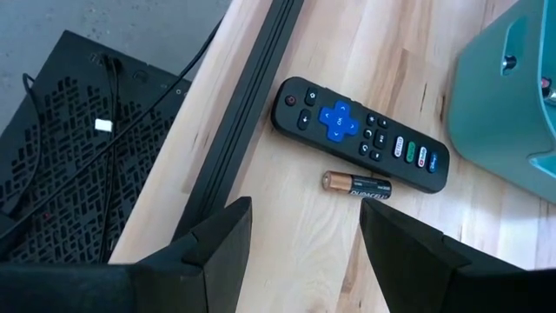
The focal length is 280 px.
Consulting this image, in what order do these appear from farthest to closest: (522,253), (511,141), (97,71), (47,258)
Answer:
(97,71) → (47,258) → (522,253) → (511,141)

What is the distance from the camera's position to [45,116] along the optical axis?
1.199ft

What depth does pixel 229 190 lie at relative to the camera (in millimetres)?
157

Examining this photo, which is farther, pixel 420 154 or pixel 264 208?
pixel 420 154

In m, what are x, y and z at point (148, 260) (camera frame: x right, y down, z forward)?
(-0.028, 0.022, 0.060)

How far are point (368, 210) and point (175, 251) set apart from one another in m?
0.061

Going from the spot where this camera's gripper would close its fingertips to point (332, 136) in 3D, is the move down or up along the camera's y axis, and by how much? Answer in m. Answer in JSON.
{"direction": "up", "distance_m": 0.034}

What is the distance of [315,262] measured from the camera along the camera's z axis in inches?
7.20

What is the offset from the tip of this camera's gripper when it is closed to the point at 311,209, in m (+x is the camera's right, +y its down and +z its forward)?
(0.010, 0.014, 0.078)

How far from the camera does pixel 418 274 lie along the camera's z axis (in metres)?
0.067

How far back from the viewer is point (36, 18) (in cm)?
86.3

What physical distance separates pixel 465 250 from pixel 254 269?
13.0 centimetres

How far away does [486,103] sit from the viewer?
0.193 m

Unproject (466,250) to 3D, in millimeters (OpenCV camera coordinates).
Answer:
(42, 21, 63)

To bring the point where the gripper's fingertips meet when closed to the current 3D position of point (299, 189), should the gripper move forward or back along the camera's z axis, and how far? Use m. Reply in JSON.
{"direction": "forward", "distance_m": 0.078}

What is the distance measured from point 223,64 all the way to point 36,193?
32.9cm

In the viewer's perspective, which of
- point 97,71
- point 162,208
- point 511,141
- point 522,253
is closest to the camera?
point 162,208

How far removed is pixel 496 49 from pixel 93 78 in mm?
454

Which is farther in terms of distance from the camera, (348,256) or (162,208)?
(348,256)

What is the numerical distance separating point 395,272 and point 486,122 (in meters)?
0.171

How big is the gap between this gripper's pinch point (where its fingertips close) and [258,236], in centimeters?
7.5

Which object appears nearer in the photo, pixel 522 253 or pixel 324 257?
pixel 324 257

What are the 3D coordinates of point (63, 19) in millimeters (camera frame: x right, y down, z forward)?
(-690, -446, 887)

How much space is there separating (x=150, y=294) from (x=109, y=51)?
0.455 m

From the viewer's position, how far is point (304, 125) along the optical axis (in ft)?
0.578

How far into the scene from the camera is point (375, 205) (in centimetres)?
9.4

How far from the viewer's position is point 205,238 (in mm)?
70
